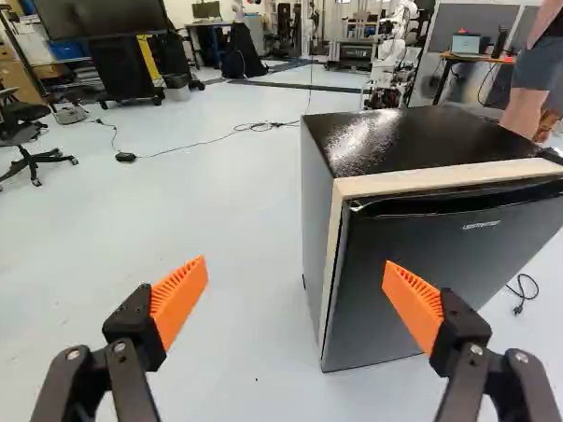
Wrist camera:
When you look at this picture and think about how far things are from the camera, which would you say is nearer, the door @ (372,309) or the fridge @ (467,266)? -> The fridge.
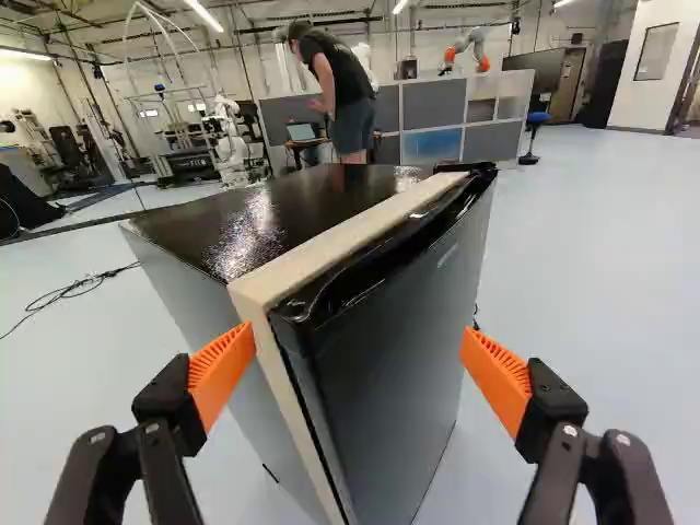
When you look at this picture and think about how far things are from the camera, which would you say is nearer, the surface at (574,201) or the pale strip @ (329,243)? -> The pale strip @ (329,243).
